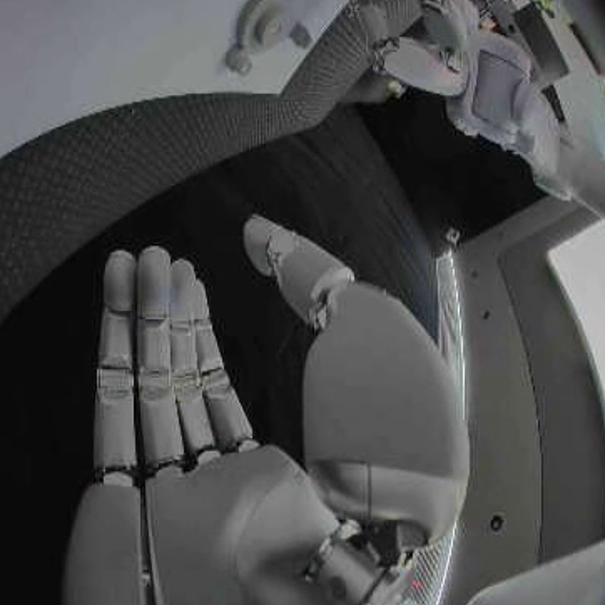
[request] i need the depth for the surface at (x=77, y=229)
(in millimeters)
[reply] 140 mm
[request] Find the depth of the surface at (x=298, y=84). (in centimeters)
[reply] 33.6 cm
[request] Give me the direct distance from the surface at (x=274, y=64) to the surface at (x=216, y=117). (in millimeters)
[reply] 95 mm
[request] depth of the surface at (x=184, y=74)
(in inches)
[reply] 5.2 in
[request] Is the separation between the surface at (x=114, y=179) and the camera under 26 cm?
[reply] yes
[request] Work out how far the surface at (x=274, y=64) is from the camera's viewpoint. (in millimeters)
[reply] 229 mm
